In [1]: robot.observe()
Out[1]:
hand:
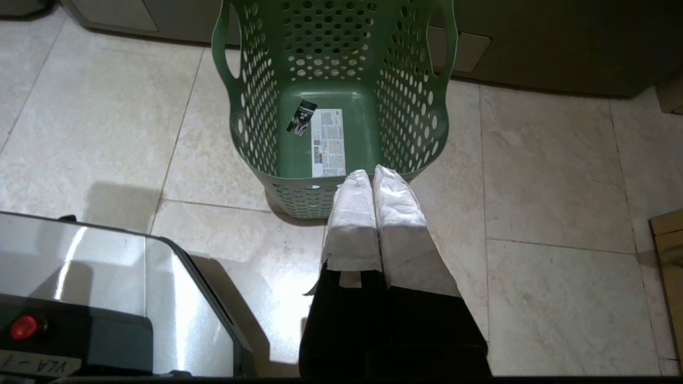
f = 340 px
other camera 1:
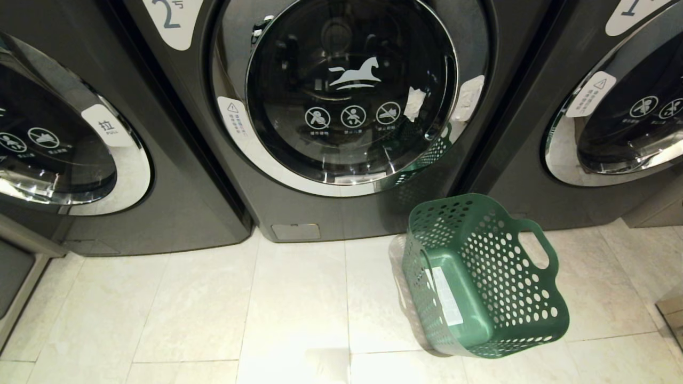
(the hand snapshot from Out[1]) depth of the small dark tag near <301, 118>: 30.4 inches
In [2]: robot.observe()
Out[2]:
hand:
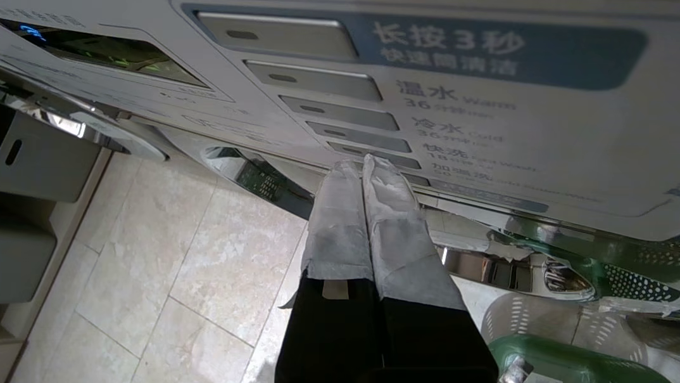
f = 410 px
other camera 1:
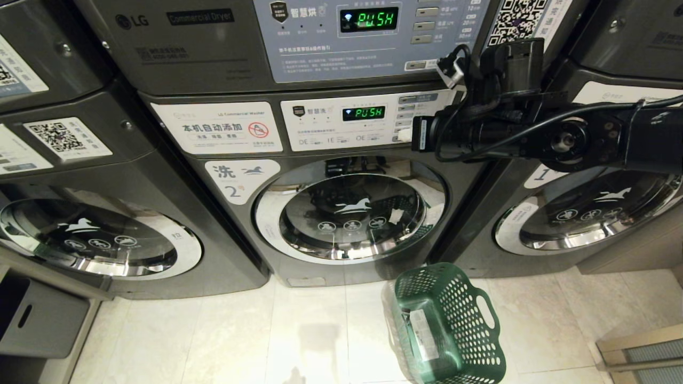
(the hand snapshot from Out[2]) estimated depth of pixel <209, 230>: 48.8 inches
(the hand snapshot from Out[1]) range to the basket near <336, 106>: 31.3 inches
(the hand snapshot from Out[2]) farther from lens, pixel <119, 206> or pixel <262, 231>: pixel <119, 206>
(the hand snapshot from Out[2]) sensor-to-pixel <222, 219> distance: 48.5 inches
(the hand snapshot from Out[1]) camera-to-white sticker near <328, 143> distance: 30.1 inches
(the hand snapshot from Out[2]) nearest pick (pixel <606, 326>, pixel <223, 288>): pixel <606, 326>
